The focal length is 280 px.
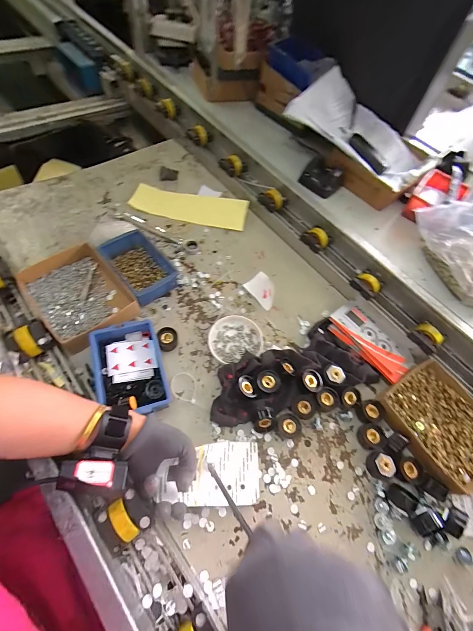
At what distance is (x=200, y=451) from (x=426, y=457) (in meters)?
0.349

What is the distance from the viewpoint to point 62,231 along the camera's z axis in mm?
582

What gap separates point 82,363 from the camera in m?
0.457

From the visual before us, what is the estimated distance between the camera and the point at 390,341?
0.527 meters

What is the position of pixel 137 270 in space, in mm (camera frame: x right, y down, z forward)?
(-198, -89, 550)

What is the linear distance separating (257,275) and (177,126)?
503 mm

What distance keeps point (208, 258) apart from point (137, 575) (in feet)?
1.690

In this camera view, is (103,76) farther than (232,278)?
Yes

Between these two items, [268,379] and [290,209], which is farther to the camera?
[290,209]

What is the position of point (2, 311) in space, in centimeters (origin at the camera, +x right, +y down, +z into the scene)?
(-37.8, -0.6, 44.5)

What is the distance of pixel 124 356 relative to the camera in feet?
1.425

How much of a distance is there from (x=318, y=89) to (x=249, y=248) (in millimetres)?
419

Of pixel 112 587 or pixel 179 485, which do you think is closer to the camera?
pixel 112 587

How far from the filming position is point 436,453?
43.4 centimetres

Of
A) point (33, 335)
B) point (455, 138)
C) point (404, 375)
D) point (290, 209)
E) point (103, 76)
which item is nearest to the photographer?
point (33, 335)

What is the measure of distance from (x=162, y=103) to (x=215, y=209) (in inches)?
13.92

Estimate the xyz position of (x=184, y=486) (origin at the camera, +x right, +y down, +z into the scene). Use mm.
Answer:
(-65, 215, 345)

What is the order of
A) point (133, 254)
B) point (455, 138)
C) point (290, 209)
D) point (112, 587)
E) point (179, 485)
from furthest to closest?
point (455, 138), point (290, 209), point (133, 254), point (179, 485), point (112, 587)

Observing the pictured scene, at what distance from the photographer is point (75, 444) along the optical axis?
0.315 m

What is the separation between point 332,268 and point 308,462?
37.4 centimetres

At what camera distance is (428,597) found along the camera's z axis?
36.6cm

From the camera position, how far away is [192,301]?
0.552 metres

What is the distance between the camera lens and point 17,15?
1022mm
